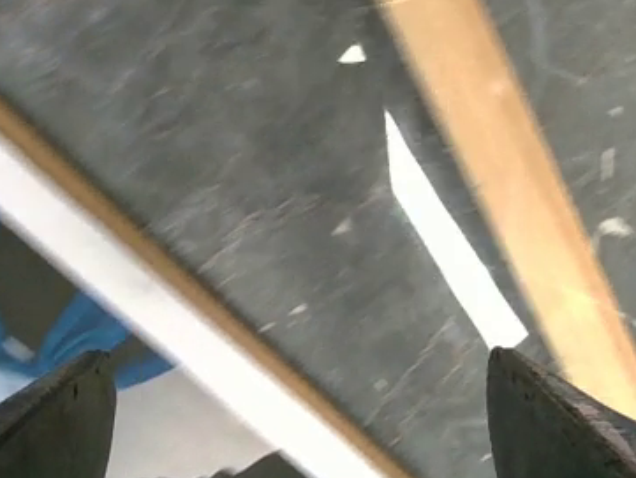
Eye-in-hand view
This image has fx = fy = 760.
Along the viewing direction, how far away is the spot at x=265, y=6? Approximately 18 cm
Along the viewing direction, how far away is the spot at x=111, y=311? Approximately 21 cm
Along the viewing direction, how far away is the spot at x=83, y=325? Approximately 21 cm
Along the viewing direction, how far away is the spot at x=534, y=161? Approximately 19 cm
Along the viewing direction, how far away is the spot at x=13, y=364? Approximately 21 cm
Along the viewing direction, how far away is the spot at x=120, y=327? Approximately 21 cm
